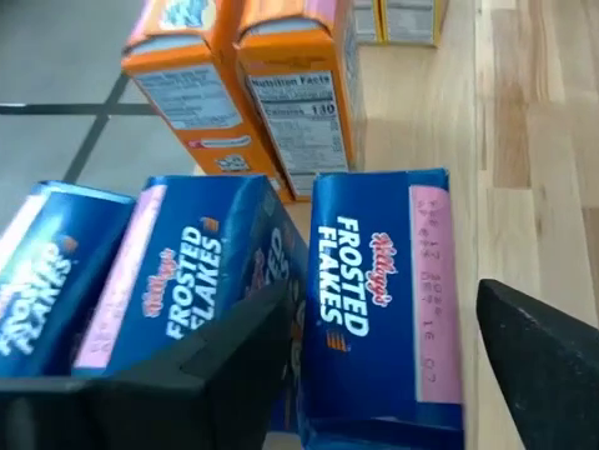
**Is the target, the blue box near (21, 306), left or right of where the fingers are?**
Left

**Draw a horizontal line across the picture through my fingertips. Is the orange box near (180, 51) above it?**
Yes

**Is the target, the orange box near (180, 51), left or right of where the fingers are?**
Left

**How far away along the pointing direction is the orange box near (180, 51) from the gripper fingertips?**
7.9 cm

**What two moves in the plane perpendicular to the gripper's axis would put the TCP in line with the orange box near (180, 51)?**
Left: 8.0 cm and up: 6.7 cm

